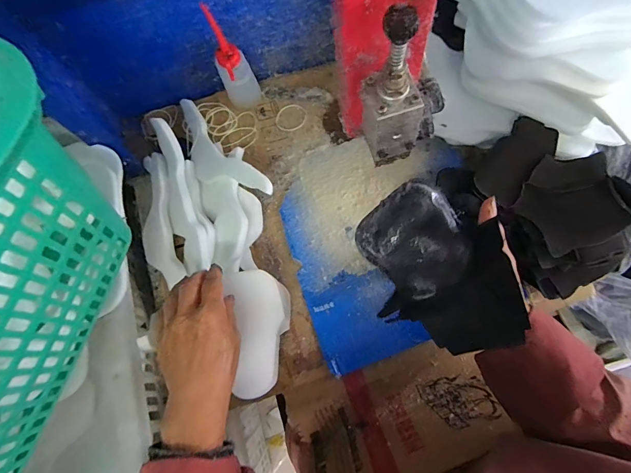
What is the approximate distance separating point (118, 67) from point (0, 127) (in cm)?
40.3

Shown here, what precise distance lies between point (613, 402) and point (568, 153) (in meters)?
0.337

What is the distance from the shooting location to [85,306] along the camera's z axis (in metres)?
0.379

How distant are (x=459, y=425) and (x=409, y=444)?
71 mm

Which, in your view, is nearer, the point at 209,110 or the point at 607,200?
the point at 607,200

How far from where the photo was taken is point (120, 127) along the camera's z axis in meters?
0.655

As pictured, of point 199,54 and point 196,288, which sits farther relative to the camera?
point 199,54

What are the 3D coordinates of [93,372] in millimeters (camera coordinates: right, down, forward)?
(-282, 176, 509)

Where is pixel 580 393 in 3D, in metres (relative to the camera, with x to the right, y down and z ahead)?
(0.248, 0.147, 0.315)

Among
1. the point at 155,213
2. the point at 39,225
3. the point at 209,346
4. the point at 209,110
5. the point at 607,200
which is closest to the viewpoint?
the point at 39,225

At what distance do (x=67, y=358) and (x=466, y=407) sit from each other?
477 millimetres

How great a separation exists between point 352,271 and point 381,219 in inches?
6.94

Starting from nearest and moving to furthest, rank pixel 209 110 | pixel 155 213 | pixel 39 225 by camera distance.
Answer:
pixel 39 225 < pixel 155 213 < pixel 209 110

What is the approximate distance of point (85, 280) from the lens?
37.1 cm

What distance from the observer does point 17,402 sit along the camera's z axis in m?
0.318

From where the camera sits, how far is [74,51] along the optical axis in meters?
0.529

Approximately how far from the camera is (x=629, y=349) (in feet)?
2.200

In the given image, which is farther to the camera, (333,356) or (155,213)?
(155,213)

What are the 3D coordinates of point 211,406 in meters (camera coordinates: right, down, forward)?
(-0.093, 0.156, 0.349)

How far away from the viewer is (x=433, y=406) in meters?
0.522

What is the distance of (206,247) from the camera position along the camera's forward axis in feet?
1.673

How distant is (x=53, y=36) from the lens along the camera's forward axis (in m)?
0.504

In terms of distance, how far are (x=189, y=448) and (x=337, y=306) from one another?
246mm
